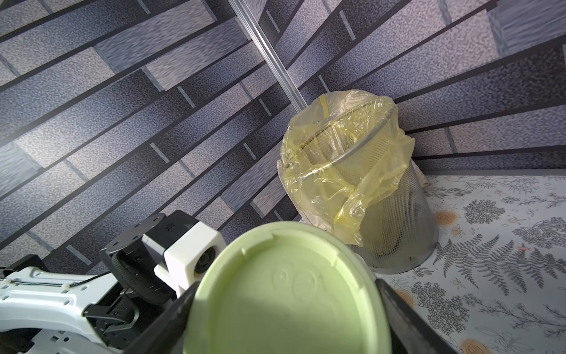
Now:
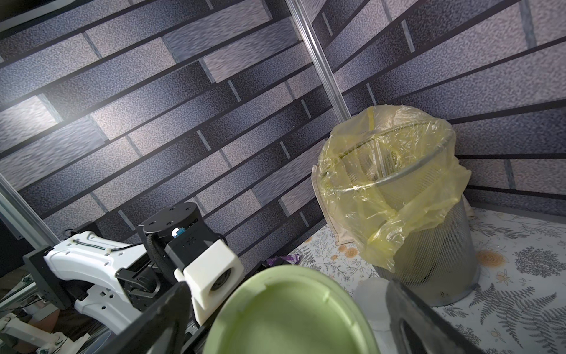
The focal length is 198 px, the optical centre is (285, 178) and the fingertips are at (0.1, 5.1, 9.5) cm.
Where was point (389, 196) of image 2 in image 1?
[347, 173]
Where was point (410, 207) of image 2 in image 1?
[366, 180]
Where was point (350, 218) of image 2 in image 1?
[316, 203]
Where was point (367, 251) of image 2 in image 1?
[335, 230]
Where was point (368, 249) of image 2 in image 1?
[335, 228]
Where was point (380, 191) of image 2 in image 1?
[337, 170]
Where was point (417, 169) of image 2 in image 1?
[367, 143]
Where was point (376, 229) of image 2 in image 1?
[340, 207]
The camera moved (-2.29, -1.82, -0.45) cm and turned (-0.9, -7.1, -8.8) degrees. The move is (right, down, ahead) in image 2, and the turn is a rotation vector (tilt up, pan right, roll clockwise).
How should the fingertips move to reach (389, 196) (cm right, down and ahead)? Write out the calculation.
Match in image 1: (347, 173)
Lens distortion: small
Without the rotation = (347, 173) rotated by (0.9, 7.1, 8.8) degrees = (375, 182)
Shift in x = 375 - 389 = -14 px
Pixels from centre = 375 - 285 = 90 px
Depth = (focal length * move right - pixels from centre * move ahead) / shift = (198 * (-2.29) - 90 * (-0.45)) / (-14) = (-453.42 - (-40.5)) / (-14) = -412.92 / (-14) = 29.5 cm
Right of the camera ≈ 15.6 cm
Down from the camera ≈ 2.5 cm
Offset = (right, down, depth) - fingertips = (15.6, 2.5, 29.5) - (0.1, 5.1, 9.5) = (15.5, -2.6, 20.0) cm
Between the fingers? no
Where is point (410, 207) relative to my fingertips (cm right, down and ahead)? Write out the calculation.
Match in image 1: (366, 180)
Lens distortion: small, but non-square pixels can throw off triangulation
Estimated depth ≈ 27.6 cm
Right of the camera ≈ 17.4 cm
Down from the camera ≈ 3.8 cm
Offset = (right, down, depth) - fingertips = (17.4, 3.8, 27.6) - (0.1, 5.1, 9.5) = (17.3, -1.3, 18.1) cm
Between the fingers? no
